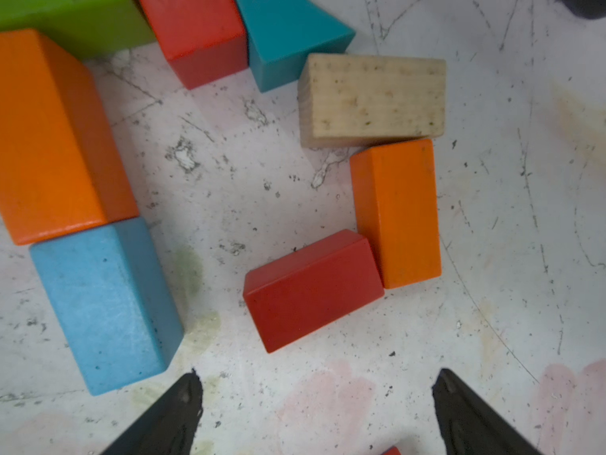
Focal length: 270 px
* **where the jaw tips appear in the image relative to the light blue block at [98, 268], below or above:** below
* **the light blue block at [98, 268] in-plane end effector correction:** 0.079 metres left; 0.034 metres up
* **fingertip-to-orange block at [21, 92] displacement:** 0.093 metres left; 0.088 metres up; 0.031 metres forward
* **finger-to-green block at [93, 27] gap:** 0.143 metres
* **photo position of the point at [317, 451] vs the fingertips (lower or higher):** lower
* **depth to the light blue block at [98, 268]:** 0.097 metres
